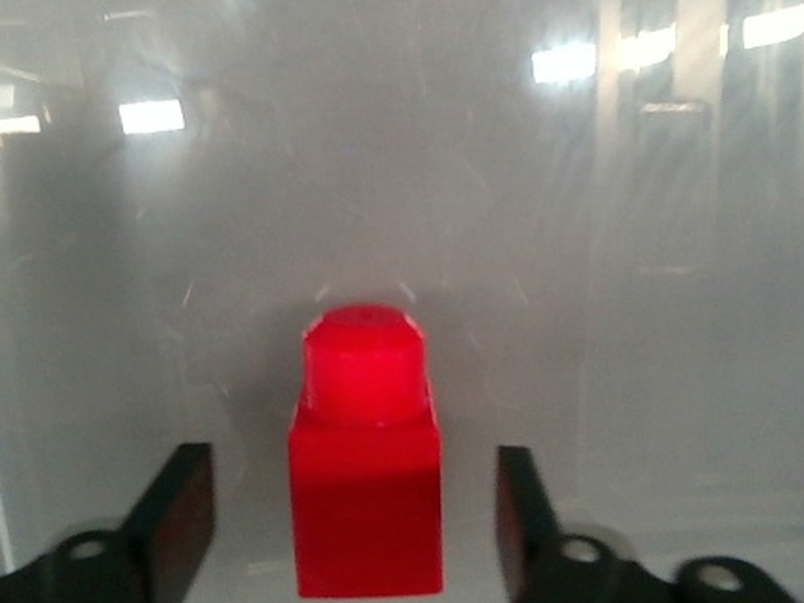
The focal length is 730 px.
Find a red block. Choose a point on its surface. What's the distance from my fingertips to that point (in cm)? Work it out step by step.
Where the fingertips would meet: at (352, 507), depth ~ 16.4 cm
Red block: at (362, 460), depth ~ 14.5 cm
Forward = object depth - fingertip depth = 14.5 - 16.4 = -1.9 cm
Right of the fingertips ~ 0.3 cm
Down from the fingertips ~ -1.7 cm
Distance = sqrt(forward**2 + right**2 + down**2) = sqrt((-1.9)**2 + 0.3**2 + (-1.7)**2) = 2.6 cm
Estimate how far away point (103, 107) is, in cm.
16.7
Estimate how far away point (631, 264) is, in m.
0.176
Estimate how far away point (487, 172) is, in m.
0.171
